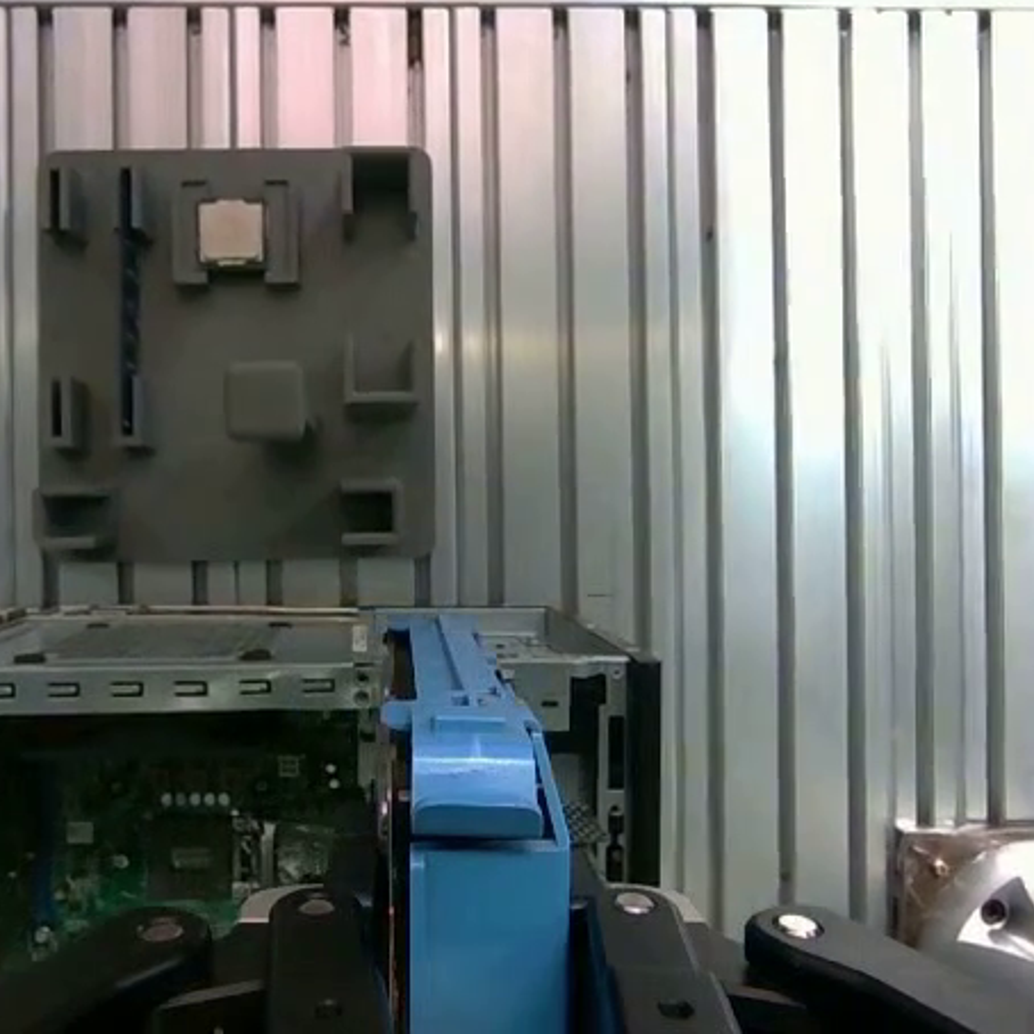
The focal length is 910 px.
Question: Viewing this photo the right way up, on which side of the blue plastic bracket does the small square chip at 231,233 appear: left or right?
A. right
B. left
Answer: B

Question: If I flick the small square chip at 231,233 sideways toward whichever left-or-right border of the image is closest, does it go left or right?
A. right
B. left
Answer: B

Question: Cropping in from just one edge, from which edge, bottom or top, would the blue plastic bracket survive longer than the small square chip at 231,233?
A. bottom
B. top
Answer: B

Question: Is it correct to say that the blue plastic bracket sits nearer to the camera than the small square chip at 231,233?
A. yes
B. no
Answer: A

